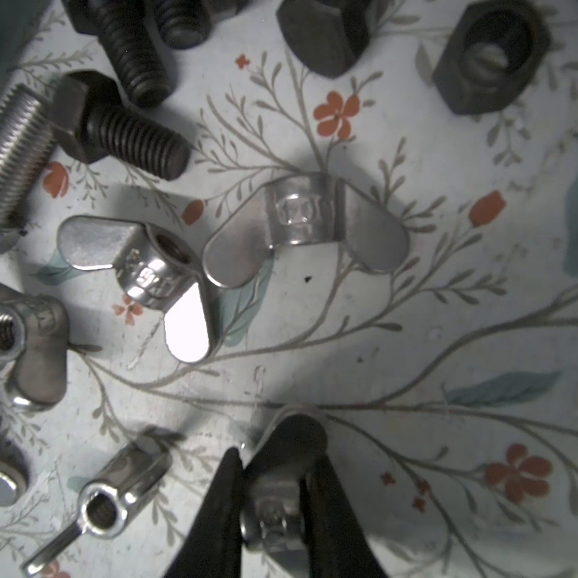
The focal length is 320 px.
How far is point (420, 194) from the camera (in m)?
0.090
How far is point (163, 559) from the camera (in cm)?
11.3
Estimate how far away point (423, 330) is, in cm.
9.2
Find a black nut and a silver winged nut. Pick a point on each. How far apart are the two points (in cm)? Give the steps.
Black nut: pixel (489, 54), depth ≈ 8.0 cm
Silver winged nut: pixel (271, 510), depth ≈ 8.0 cm
Offset in the image plane ≈ 11.9 cm
Depth offset = 8.0 − 8.0 = 0.0 cm
Total distance = √(offset in the image plane² + depth offset²) = √(11.9² + 0.0²) = 11.9 cm
